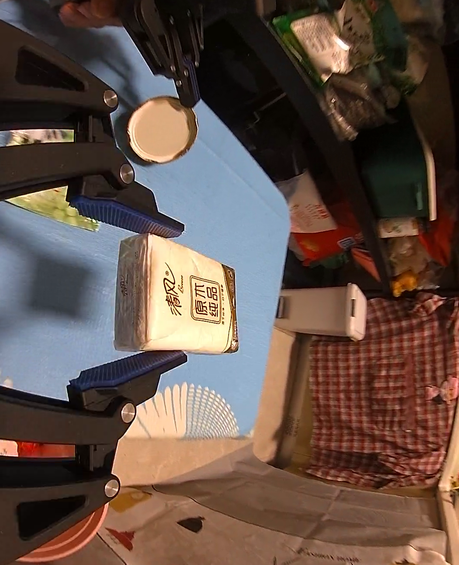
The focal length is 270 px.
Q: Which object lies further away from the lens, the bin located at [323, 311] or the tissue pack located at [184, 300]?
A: the bin
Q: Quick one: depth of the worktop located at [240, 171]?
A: 16.7 inches
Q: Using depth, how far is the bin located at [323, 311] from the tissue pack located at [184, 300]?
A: 36.5 inches
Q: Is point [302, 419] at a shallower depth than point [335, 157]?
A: no
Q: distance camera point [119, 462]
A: 20.6 inches
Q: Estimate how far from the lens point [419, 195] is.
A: 18.1 inches
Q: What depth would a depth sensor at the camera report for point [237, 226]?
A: 16.3 inches
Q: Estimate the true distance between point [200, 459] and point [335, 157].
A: 35.9 inches
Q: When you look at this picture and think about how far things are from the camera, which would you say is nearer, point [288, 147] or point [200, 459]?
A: point [288, 147]
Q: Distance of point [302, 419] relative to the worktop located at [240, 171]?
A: 44.0 inches
